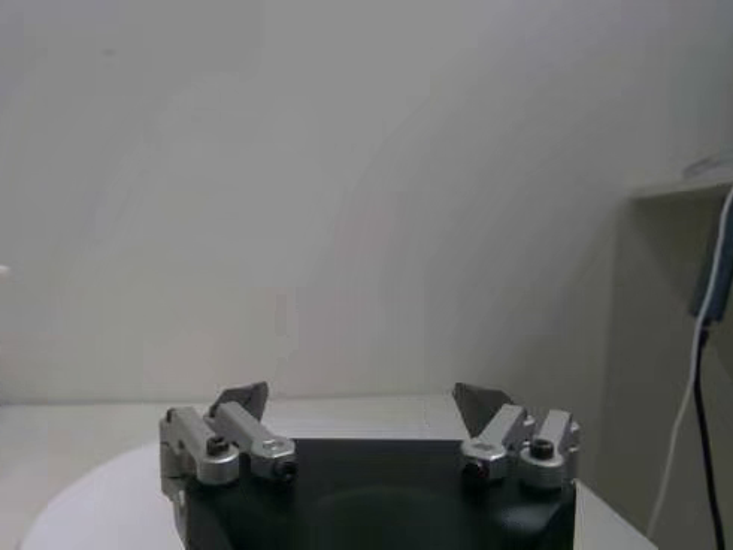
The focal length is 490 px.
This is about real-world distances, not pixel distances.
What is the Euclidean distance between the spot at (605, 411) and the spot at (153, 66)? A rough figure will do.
32 in
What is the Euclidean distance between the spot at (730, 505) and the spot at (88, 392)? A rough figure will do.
39 in
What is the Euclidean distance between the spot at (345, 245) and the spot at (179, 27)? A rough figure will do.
14 in
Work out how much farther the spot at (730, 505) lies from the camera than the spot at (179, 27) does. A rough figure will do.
7 in
